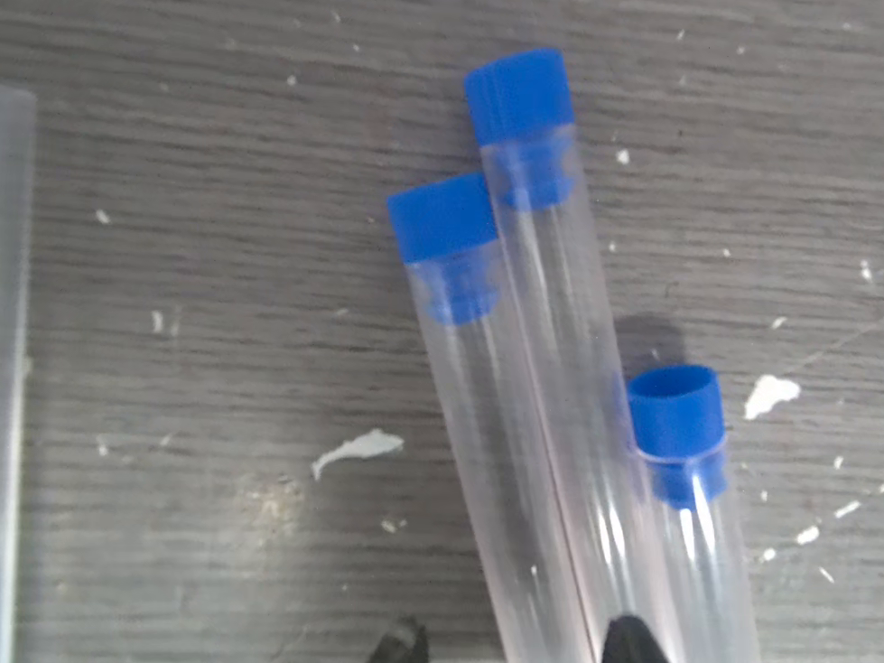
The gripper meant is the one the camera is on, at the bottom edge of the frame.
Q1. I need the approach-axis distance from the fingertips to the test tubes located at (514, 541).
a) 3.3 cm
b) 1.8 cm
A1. b)

